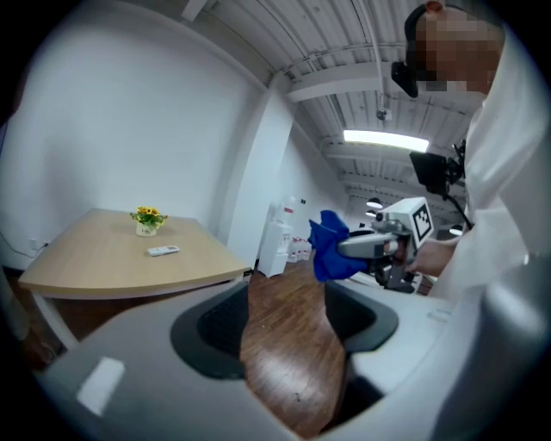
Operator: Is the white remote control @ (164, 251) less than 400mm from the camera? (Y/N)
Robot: N
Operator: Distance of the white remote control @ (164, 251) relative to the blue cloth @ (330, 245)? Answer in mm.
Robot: Approximately 699mm.
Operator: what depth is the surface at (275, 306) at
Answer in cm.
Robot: 151cm.
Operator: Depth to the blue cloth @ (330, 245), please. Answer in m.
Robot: The depth is 0.17m.
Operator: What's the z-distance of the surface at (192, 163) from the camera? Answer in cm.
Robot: Around 106cm.
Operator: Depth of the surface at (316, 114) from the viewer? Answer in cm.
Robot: Estimated at 203cm.
